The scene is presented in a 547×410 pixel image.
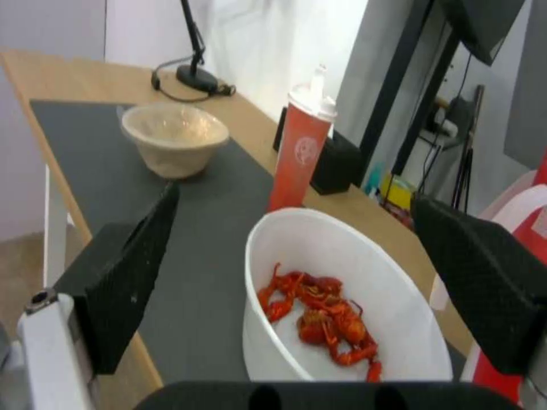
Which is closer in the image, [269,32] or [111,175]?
[111,175]

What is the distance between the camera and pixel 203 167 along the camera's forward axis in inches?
21.60

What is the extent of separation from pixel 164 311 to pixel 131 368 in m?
0.905

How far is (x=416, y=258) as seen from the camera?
25.71 inches

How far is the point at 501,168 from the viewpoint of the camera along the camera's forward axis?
2.246 metres

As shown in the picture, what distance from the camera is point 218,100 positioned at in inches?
36.92

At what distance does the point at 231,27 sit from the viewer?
1.074 metres

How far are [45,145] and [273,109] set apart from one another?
67.6cm

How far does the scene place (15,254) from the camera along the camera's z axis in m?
1.270

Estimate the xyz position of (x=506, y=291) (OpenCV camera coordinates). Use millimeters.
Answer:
(62, 17, 73)

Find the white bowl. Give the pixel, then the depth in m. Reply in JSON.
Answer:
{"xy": [383, 280], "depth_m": 0.394}

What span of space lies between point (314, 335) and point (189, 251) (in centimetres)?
20.1

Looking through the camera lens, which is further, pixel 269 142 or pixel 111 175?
pixel 269 142

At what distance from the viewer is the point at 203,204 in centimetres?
49.9

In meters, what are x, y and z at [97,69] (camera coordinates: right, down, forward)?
(-0.492, -0.281, 0.762)

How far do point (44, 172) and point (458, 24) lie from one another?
1.753 m

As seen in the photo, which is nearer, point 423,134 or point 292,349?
point 292,349

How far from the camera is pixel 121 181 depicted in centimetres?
46.6
